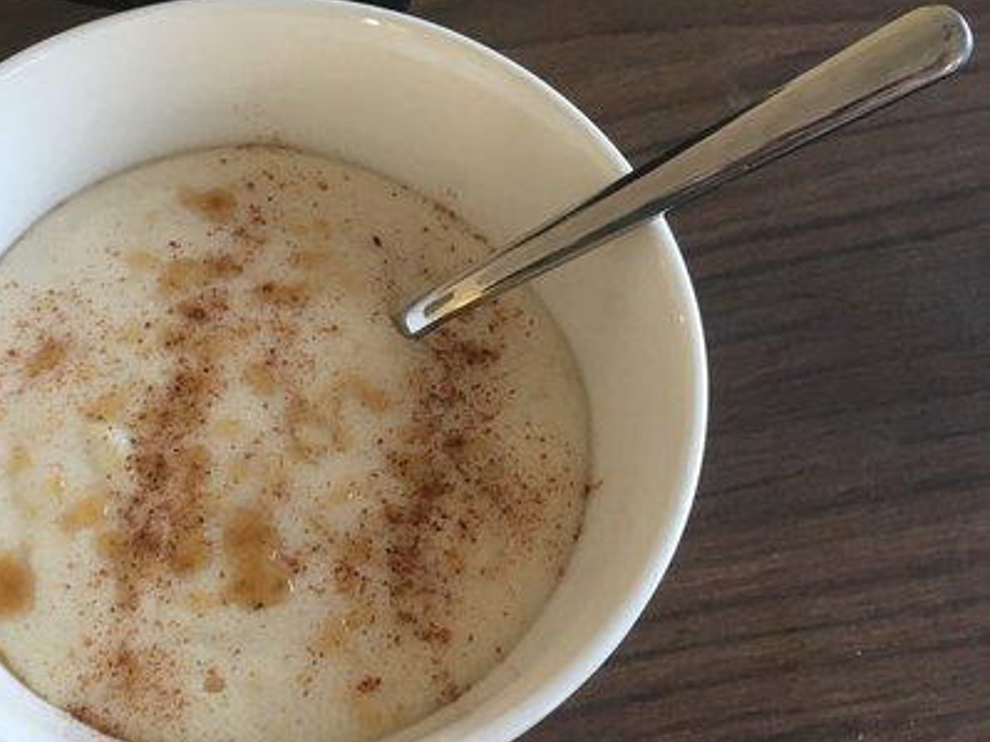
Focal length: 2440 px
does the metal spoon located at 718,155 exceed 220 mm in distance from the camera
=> Yes
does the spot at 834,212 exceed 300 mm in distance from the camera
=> Yes
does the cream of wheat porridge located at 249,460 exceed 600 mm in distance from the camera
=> No
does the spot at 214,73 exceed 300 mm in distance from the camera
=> Yes
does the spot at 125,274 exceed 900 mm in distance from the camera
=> No
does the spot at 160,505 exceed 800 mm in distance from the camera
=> No
